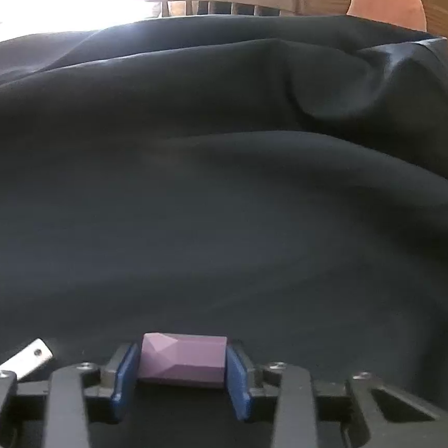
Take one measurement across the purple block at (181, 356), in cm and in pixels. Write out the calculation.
Actual size ≈ 1.8 cm
Opposite edges: (180, 385), (183, 335)
Size in pixels = √((183 - 180)² + (385 - 335)²) = 50 px
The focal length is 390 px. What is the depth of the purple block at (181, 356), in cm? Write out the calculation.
Distance = focal length × actual size / size in pixels = 390 × 1.8 / 50 = 14.0 cm
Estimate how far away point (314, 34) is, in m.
0.25
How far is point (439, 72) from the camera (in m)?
0.19
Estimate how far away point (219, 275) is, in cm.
19.9
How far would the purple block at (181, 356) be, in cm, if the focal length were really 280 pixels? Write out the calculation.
Distance = focal length × actual size / size in pixels = 280 × 1.8 / 50 = 10.1 cm
